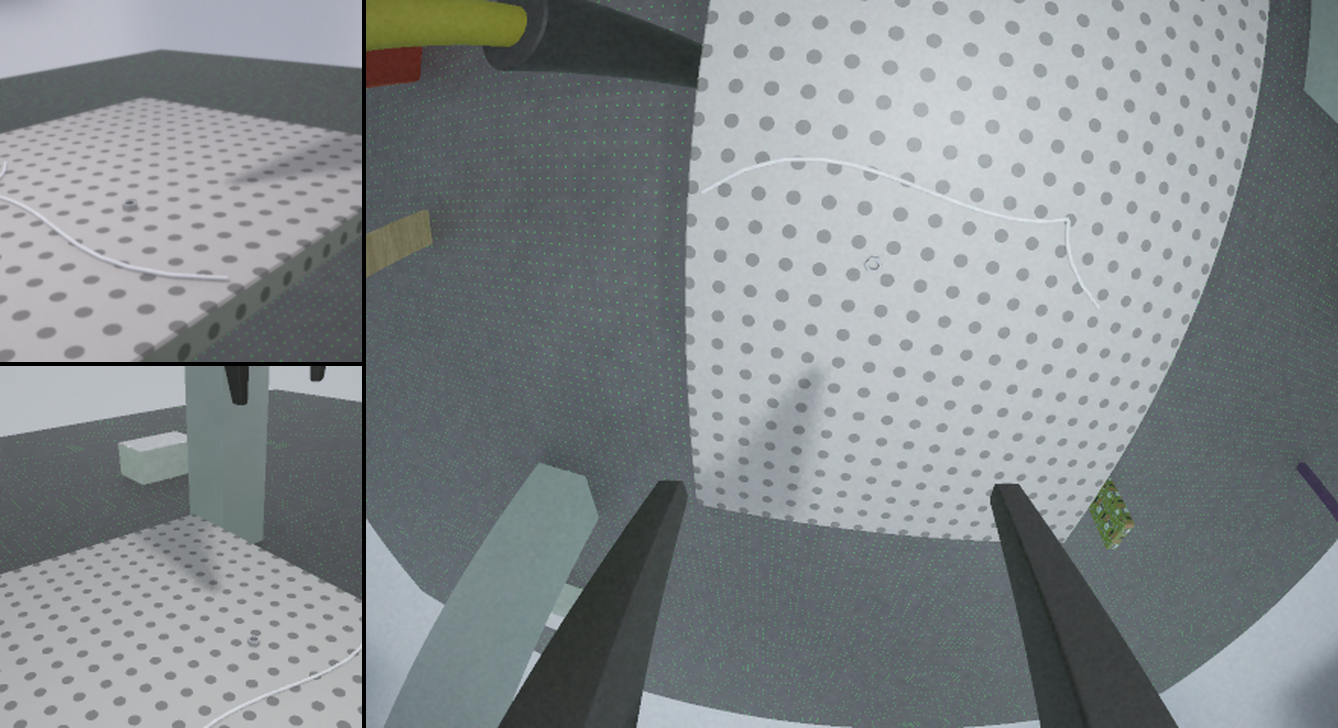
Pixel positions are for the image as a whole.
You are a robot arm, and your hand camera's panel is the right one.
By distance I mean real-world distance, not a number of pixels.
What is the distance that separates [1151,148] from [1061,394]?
0.27 m

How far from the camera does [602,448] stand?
4.819ft

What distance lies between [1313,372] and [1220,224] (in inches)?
73.23

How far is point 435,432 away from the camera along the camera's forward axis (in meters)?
1.53

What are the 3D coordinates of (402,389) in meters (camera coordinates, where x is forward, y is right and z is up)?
(1.406, -2.240, -0.125)

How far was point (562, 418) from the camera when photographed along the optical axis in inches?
55.40

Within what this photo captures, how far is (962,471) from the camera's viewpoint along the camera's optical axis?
0.50m

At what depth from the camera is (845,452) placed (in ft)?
1.59

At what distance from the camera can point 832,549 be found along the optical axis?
5.540 ft

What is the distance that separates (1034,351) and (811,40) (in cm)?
34.7

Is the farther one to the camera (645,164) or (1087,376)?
(645,164)

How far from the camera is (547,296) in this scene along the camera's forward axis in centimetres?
116.4

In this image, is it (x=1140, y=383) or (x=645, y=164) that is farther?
(x=645, y=164)

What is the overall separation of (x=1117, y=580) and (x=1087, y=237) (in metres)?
2.28

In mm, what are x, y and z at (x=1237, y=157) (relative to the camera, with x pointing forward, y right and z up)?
(294, 389, 209)

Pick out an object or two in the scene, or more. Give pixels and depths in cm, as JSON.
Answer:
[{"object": "nut", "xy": [879, 268], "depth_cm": 37.4}]

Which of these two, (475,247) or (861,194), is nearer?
(861,194)

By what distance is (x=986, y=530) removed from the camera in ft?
1.81
